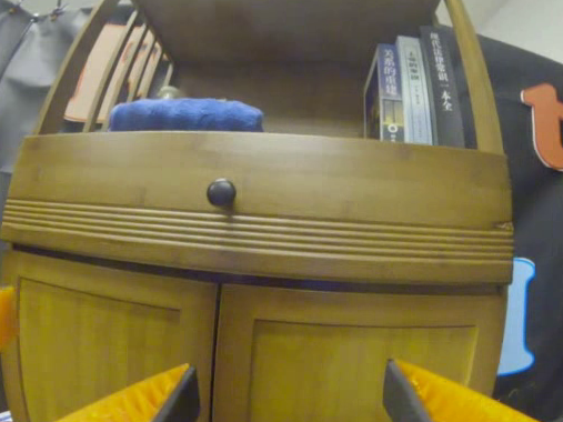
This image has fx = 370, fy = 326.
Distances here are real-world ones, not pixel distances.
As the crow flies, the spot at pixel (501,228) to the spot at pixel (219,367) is 13 inches.
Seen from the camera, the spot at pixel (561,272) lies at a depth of 28 inches.
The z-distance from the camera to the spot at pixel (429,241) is 12 inches.
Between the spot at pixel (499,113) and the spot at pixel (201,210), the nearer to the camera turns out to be the spot at pixel (201,210).
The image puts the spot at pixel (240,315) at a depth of 12 inches.
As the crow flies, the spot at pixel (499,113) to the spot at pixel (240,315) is 36 inches.
